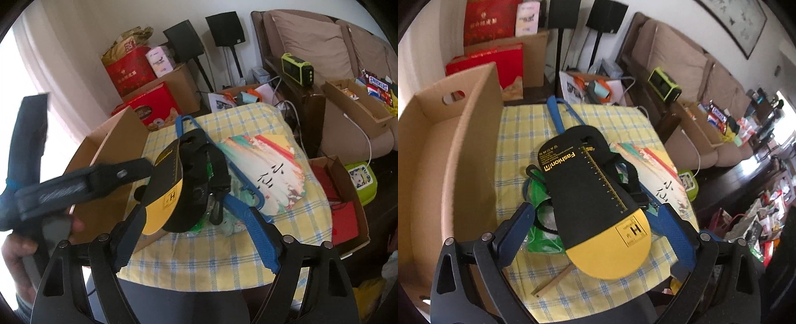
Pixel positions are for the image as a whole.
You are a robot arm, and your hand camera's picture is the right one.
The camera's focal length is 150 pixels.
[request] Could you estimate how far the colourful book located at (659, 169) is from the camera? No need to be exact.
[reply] ~292 mm
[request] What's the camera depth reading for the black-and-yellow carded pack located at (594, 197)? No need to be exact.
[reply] ~174 mm
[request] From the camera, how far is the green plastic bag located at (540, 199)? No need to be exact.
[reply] ~195 mm
